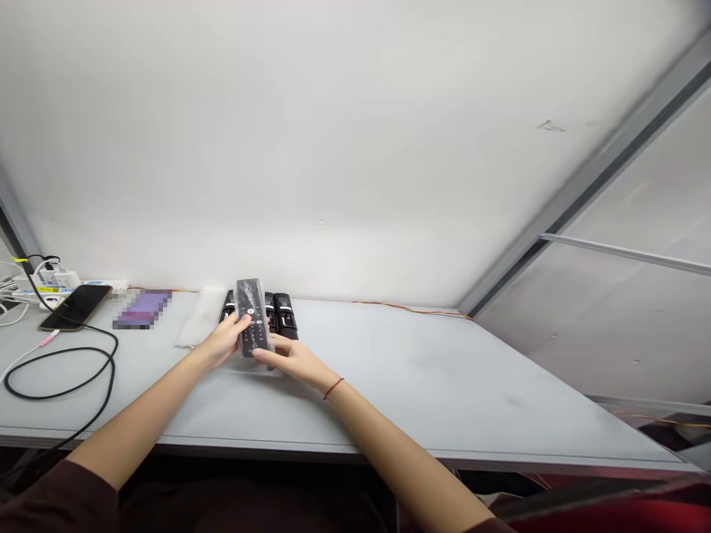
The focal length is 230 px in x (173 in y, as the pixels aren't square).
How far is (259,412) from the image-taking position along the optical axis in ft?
1.079

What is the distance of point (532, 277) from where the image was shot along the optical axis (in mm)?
841

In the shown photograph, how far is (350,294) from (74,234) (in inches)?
28.91

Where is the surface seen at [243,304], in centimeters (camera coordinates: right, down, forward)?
(-17.5, 8.7, 36.1)

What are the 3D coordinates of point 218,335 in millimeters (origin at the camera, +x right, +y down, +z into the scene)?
(-190, 137, 303)

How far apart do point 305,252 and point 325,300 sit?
0.194 metres

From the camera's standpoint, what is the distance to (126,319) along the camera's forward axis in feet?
1.116

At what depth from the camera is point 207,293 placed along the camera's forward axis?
0.498m

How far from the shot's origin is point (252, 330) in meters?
0.350

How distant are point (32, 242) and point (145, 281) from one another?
27.4 cm

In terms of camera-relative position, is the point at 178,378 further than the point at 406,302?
No

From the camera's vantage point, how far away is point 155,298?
1.358 feet

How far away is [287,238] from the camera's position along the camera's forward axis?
0.586m

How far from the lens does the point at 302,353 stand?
0.355m

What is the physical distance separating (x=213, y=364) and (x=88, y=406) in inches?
7.12

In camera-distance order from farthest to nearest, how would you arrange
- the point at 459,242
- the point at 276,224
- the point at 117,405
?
1. the point at 459,242
2. the point at 276,224
3. the point at 117,405

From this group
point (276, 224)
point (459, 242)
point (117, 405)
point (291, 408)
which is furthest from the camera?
point (459, 242)

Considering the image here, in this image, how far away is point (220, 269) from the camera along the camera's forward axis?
0.521 m

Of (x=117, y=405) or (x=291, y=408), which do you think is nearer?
(x=117, y=405)

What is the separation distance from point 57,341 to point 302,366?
0.442 metres

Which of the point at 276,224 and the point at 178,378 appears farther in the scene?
the point at 276,224

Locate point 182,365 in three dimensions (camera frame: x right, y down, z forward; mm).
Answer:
(-214, 178, 251)

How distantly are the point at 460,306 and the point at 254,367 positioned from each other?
62.4 cm
